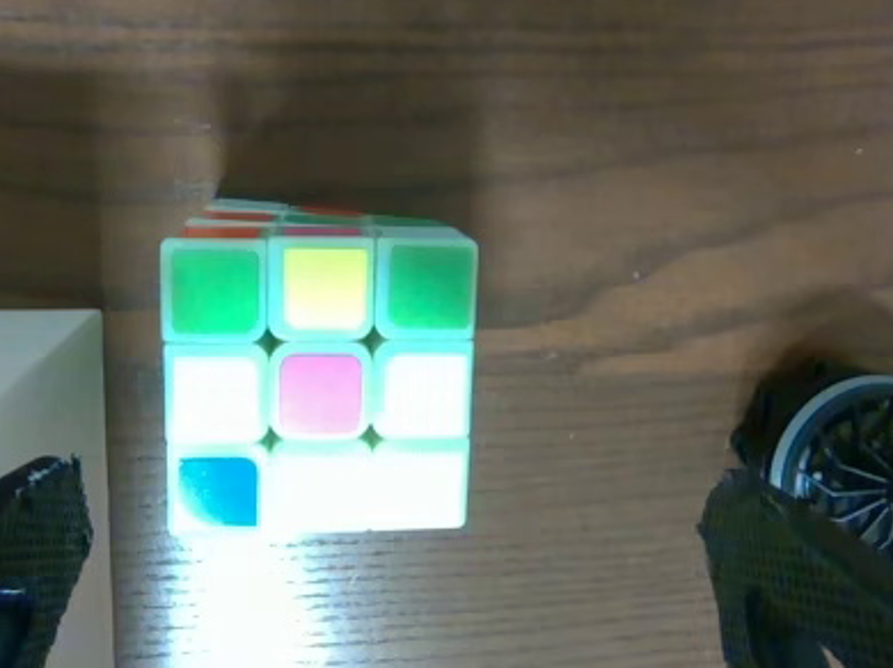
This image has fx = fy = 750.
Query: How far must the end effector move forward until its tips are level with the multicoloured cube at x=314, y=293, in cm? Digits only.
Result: 4.4
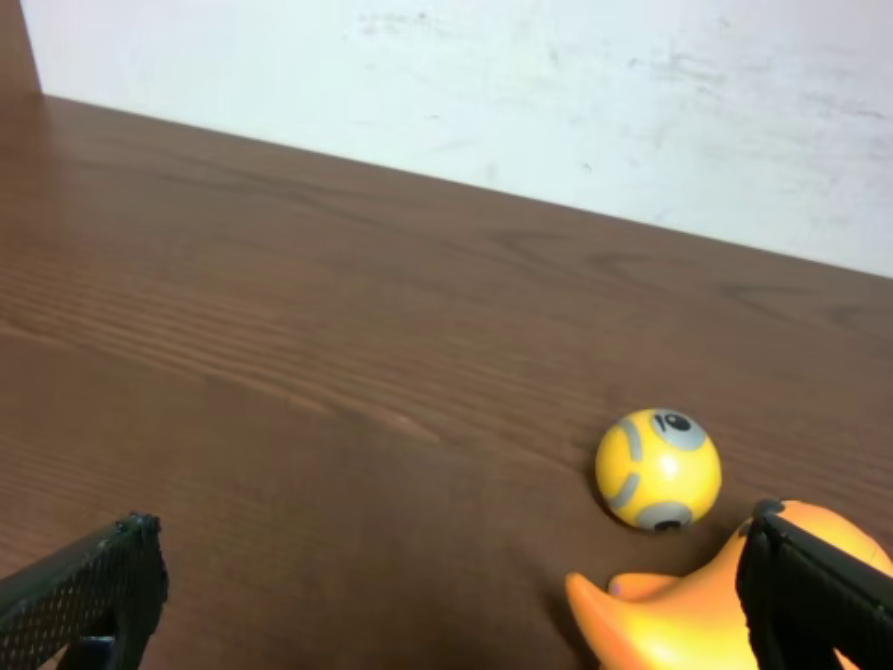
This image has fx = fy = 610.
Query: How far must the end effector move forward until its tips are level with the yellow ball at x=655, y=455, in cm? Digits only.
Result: 15.1
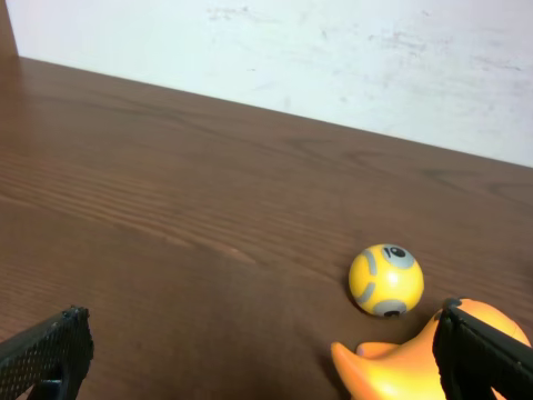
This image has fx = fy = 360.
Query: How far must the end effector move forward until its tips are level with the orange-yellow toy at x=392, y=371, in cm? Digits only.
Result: 6.9
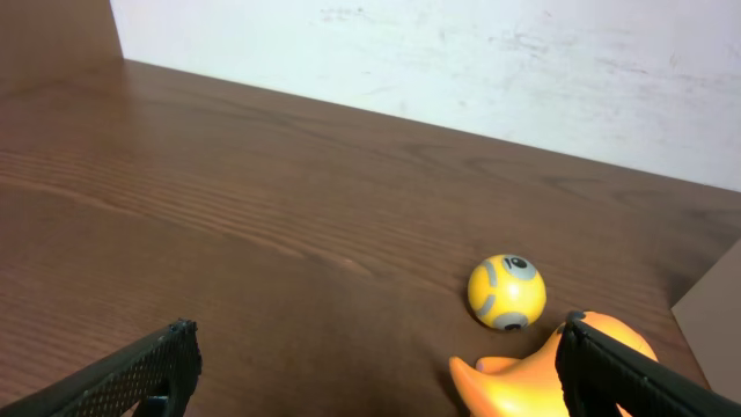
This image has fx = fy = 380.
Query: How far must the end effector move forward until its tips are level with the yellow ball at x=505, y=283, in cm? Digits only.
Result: 15.1
